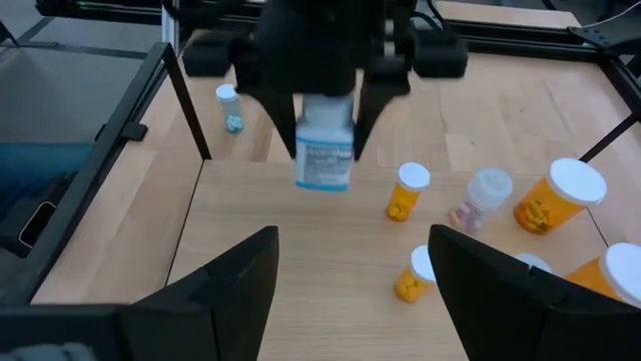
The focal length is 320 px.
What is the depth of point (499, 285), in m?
0.070
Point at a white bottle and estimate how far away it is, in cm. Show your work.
Position in the image: (326, 124)
Edges: (297, 141), (353, 143)
Span in pixels = √((353 - 297)² + (143 - 141)²) = 56 px
Actual span ≈ 4.4 cm
Depth = focal length · actual span / span in pixels = 320 · 4.4 / 56 = 25.1 cm
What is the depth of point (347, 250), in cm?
29.3
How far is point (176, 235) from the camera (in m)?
0.343
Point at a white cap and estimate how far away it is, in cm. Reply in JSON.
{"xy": [575, 181], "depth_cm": 26.7}
